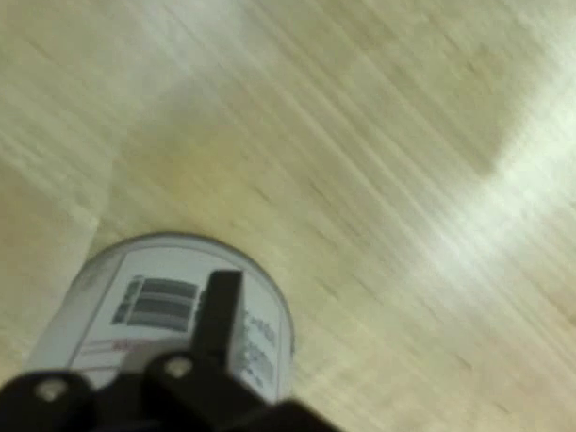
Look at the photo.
depth to the surface at (483, 262) - 21 centimeters
the surface at (271, 51) depth - 19 centimeters
the surface at (271, 56) to the surface at (463, 207) straight line - 7 centimeters
true distance the surface at (271, 51) to the surface at (483, 262) - 9 centimeters
the surface at (234, 164) → the surface at (277, 121) length - 2 centimeters
